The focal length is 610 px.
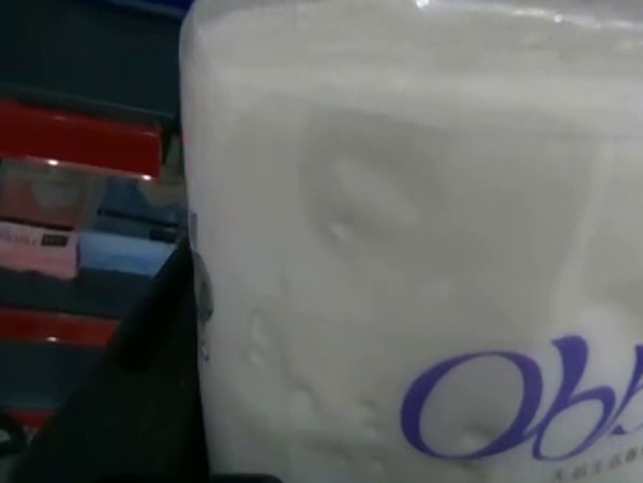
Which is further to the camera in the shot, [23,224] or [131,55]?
[23,224]

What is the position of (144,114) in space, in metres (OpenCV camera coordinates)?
(-0.110, -0.080, 0.392)

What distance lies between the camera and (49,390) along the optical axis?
1098mm

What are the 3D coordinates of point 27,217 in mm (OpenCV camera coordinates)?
(-346, -30, 757)

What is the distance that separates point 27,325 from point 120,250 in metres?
0.135

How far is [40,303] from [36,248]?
0.208ft

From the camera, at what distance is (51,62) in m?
0.396

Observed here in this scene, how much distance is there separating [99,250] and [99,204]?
2.27 inches

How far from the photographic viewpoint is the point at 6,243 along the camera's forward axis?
0.746m

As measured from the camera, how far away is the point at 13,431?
1.088 m

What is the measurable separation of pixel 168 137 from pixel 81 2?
0.117m

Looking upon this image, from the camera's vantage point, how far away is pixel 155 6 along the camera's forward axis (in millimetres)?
411

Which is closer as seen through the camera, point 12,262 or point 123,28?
point 123,28

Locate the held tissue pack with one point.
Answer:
[500, 250]

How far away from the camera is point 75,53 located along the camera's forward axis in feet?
1.319

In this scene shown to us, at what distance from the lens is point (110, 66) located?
0.403 metres

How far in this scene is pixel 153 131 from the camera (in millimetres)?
390
